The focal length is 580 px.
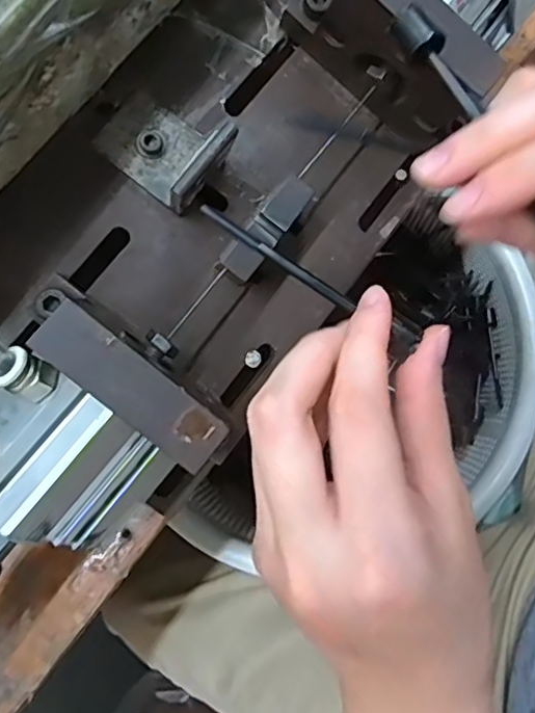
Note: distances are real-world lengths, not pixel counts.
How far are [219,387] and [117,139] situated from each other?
0.119m

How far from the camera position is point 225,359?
0.275m

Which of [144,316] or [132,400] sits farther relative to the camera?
[144,316]

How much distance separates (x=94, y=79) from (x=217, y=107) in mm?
61

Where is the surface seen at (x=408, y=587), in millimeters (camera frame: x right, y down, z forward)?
(36, 57, 156)

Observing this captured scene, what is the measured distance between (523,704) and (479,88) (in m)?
0.350

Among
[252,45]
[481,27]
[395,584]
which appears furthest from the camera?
[252,45]

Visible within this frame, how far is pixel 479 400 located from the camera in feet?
1.642

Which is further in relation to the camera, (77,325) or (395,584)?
(77,325)

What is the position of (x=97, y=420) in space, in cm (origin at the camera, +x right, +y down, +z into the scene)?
(-5.6, 1.9, 20.3)

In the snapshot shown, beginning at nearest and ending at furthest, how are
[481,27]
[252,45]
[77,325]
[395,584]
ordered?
[395,584] → [77,325] → [481,27] → [252,45]

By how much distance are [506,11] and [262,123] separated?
0.121 metres

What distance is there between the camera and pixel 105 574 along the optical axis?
29.5 cm

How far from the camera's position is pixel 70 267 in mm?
257

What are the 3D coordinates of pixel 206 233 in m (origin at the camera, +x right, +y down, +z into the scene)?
(-0.028, -0.059, 0.266)

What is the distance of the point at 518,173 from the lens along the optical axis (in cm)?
15.7

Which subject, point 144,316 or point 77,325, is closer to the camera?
point 77,325

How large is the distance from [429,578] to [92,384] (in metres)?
0.117

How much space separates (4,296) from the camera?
0.854ft

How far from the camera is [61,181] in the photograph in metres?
0.258

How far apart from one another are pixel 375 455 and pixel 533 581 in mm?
297

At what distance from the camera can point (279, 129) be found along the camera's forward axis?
26.7 cm

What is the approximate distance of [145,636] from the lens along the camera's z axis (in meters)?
0.481
